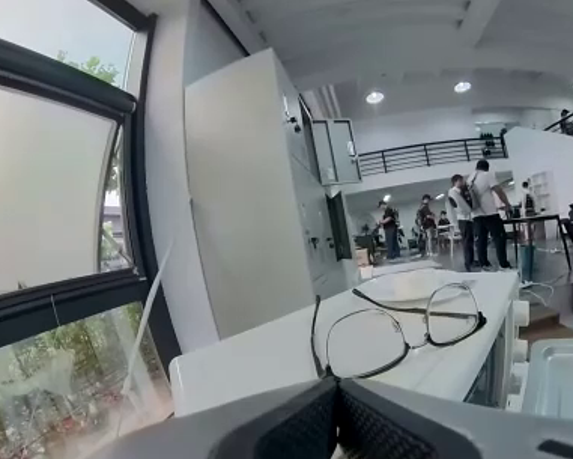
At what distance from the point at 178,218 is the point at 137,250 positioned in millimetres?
233

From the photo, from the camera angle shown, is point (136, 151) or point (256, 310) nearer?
point (256, 310)

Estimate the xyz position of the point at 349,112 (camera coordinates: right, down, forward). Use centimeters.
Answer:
(143.0, -290.5, 521.3)

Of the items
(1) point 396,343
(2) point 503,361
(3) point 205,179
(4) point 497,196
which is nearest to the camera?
(1) point 396,343

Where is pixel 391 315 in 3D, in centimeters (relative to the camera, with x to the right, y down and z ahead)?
(10.5, 8.6, 20.1)

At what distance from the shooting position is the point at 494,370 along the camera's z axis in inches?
7.46

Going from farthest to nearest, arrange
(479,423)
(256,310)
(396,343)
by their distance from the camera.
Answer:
(256,310)
(396,343)
(479,423)

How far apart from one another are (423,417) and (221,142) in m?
0.923

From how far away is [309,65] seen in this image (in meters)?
2.038

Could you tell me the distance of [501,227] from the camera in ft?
7.064

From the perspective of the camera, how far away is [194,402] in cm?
13.6

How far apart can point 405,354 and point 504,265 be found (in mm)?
3401

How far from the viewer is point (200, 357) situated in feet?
0.727

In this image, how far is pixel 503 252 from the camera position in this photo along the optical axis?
83.89 inches

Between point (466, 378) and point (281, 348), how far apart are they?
15.6cm

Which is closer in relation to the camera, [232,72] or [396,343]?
[396,343]

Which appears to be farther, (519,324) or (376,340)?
(519,324)

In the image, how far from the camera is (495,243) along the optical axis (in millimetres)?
2219

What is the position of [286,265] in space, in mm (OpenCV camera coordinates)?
(-1, 117, 738)

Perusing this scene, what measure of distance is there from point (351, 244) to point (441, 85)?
5.817 m

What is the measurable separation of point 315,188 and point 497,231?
9.186ft

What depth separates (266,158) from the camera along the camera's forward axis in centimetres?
77.3

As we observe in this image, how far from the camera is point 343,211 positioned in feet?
4.314
